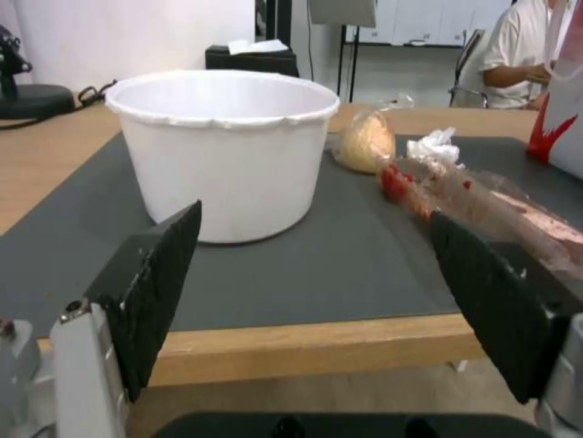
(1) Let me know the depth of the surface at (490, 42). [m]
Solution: 1.844
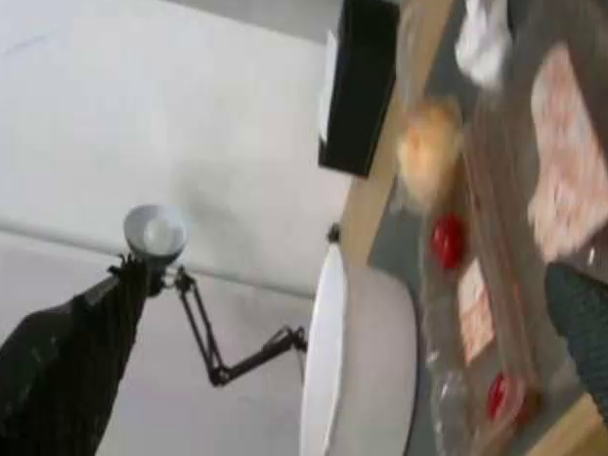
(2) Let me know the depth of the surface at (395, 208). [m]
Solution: 0.683
